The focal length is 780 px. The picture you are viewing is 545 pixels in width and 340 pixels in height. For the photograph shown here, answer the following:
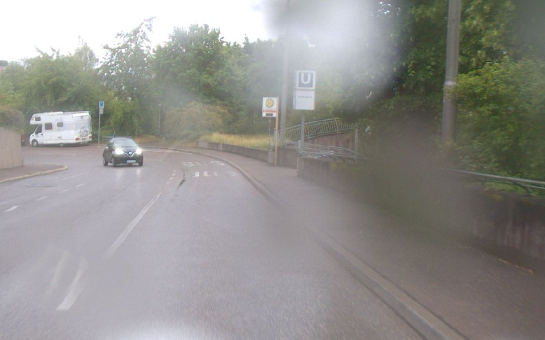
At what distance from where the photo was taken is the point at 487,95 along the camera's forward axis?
1432 cm

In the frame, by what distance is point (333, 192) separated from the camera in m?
21.0

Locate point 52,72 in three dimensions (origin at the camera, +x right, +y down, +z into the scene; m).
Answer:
(-21.60, -9.14, 75.26)

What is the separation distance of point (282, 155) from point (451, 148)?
27.5 m

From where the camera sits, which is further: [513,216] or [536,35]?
[536,35]

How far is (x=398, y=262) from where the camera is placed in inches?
375

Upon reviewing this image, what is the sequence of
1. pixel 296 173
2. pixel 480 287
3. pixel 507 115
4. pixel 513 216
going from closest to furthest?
pixel 480 287 → pixel 513 216 → pixel 507 115 → pixel 296 173

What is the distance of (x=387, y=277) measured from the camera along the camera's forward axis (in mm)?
8443

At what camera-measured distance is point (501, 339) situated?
5889 millimetres

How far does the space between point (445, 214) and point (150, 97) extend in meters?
63.0

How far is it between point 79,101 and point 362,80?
6000 cm

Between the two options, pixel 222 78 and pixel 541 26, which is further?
pixel 222 78

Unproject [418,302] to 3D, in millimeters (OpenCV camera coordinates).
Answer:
(1322, 1146, 7176)

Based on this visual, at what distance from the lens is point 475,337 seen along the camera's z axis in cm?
600

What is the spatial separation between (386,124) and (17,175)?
19088mm

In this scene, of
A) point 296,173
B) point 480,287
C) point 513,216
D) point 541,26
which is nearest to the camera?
point 480,287

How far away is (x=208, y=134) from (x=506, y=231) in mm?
54033

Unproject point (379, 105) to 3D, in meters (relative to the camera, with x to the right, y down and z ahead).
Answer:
(2.66, -1.52, 19.32)

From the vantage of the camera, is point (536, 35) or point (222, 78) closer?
point (536, 35)

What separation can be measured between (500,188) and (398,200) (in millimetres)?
4456

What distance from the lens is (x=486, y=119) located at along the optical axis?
1588 cm

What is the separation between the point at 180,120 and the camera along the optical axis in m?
65.8

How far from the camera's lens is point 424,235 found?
1199 cm
